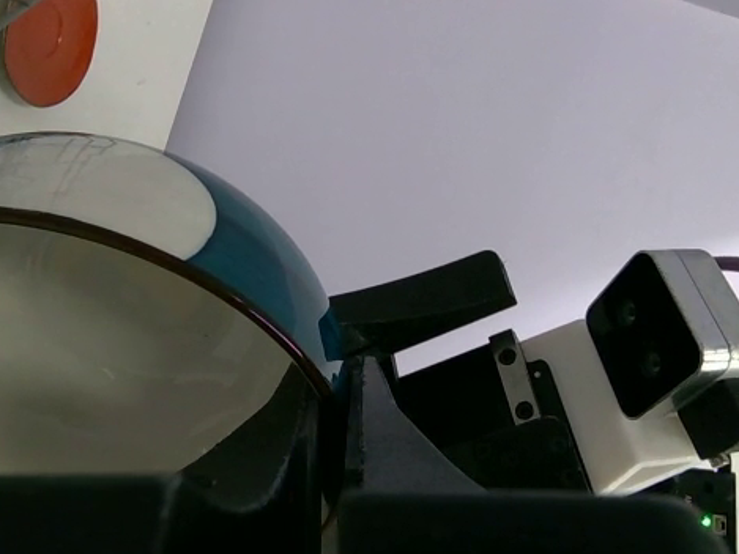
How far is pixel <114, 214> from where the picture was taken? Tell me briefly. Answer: 0.101 meters.
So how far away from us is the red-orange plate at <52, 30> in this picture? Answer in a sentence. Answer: It's about 0.508 meters away.
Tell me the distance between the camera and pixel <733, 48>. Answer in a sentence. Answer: Pixel <733, 48> sits about 0.858 meters away.
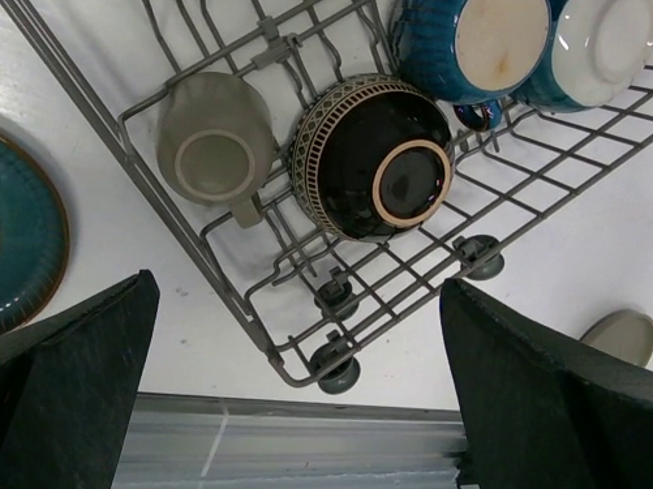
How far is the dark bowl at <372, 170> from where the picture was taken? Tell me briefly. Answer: 0.287 meters.
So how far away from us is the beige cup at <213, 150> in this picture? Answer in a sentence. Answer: It's about 0.251 meters away.
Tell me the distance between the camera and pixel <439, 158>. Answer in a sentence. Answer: Pixel <439, 158> sits about 0.300 meters away.
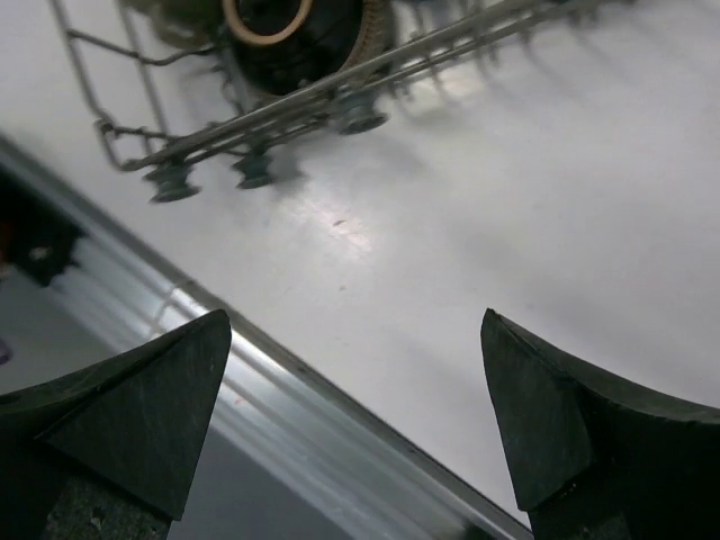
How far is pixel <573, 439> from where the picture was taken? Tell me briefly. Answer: 0.082 meters.
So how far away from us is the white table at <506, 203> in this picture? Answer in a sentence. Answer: It's about 0.293 meters away.
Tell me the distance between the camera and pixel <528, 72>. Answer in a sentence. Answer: Pixel <528, 72> sits about 0.277 meters away.
